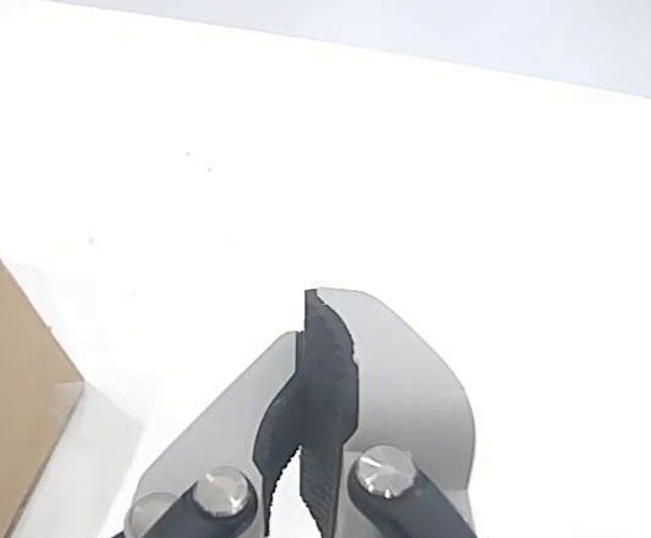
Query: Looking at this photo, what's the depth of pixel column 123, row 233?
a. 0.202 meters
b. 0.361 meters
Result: b
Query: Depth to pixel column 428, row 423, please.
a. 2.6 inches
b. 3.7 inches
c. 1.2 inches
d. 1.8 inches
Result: b
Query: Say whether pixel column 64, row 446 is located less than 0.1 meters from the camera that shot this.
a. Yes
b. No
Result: b
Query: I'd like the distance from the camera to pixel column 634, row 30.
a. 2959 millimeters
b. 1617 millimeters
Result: b
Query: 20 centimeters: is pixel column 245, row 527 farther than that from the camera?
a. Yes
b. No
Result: b
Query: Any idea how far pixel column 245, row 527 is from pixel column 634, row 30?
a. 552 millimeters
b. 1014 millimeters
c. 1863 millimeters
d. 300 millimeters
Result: c
